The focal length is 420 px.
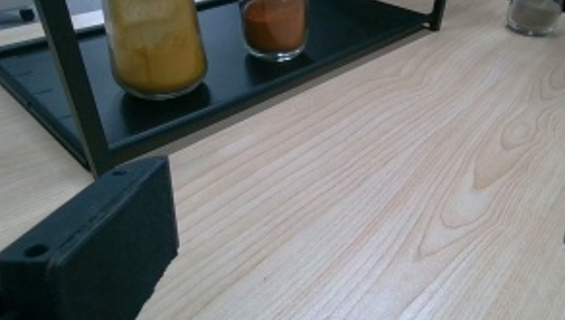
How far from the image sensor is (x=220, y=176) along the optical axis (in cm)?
27.9

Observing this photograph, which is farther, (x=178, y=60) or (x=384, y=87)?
(x=384, y=87)

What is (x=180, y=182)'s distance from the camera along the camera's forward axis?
0.276 meters

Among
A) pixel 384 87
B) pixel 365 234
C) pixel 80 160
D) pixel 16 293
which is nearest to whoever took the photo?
pixel 16 293

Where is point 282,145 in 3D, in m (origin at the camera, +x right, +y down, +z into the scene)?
(0.001, -0.011, 0.306)

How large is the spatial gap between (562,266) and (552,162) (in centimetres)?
10.2

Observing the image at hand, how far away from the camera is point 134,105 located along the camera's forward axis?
33.0 cm

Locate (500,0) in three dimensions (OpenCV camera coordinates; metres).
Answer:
(0.343, -0.251, 0.617)

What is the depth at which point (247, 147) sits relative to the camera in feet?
1.002

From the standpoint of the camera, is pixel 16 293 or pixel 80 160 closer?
pixel 16 293

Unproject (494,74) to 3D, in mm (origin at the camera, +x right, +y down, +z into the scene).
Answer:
(215, -87, 402)

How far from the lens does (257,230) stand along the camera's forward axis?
0.787 ft

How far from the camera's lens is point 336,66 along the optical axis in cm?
40.6

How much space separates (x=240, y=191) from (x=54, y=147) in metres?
0.141

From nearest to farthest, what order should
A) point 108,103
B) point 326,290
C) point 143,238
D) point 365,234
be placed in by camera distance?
point 143,238
point 326,290
point 365,234
point 108,103

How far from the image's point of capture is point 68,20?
0.674 feet

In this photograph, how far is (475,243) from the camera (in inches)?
8.89

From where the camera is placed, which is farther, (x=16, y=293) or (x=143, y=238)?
(x=143, y=238)

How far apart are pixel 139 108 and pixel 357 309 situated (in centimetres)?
21.9

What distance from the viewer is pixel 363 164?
286 mm

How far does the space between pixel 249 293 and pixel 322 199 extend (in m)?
0.078

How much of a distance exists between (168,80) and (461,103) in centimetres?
24.4

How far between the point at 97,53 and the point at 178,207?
223 mm
